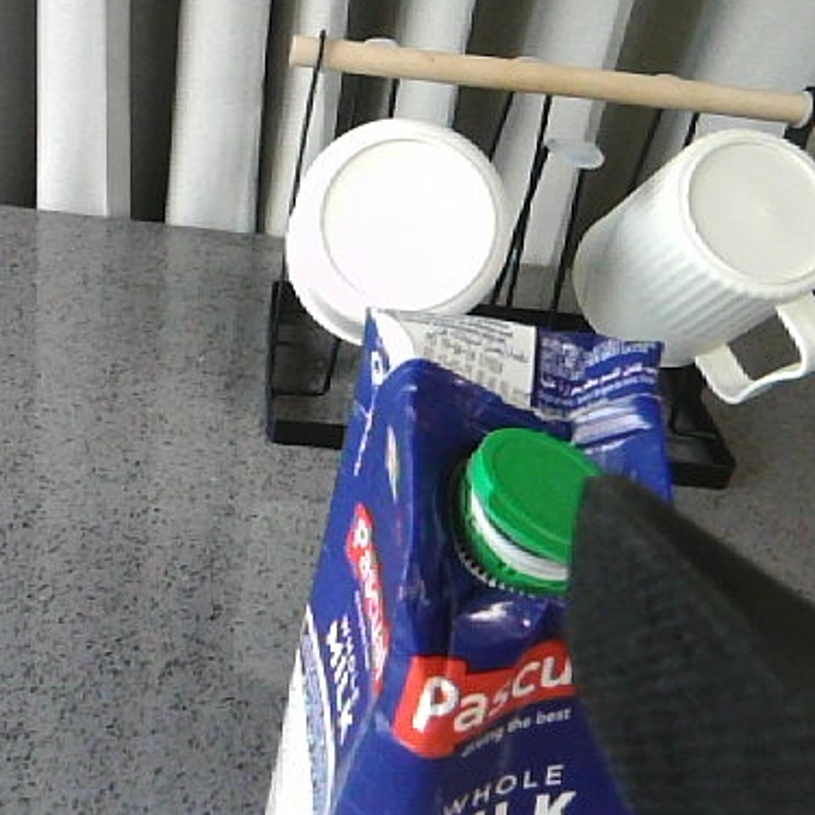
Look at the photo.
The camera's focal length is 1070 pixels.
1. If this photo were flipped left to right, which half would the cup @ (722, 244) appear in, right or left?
left
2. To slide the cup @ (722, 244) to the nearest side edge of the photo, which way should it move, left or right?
right
